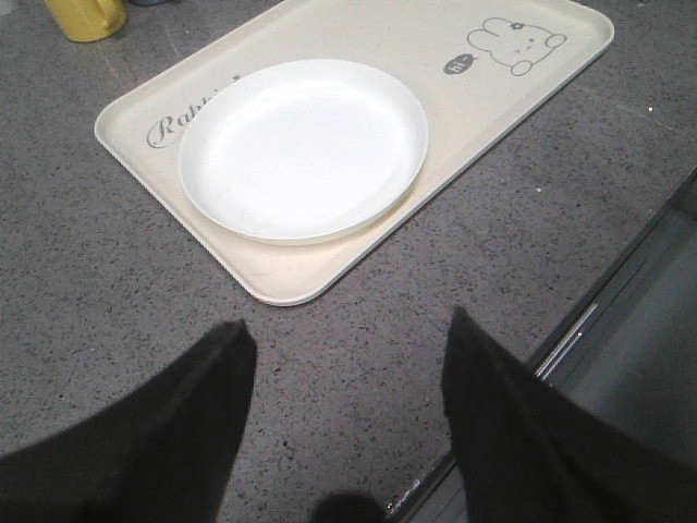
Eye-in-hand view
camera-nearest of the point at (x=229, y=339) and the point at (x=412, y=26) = the point at (x=229, y=339)
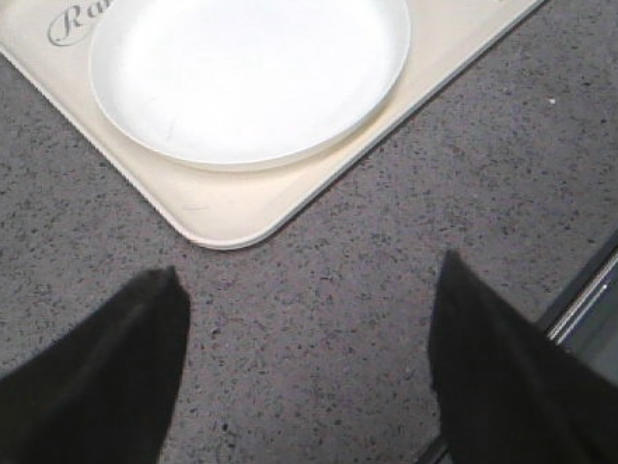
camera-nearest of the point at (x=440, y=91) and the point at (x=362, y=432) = the point at (x=362, y=432)
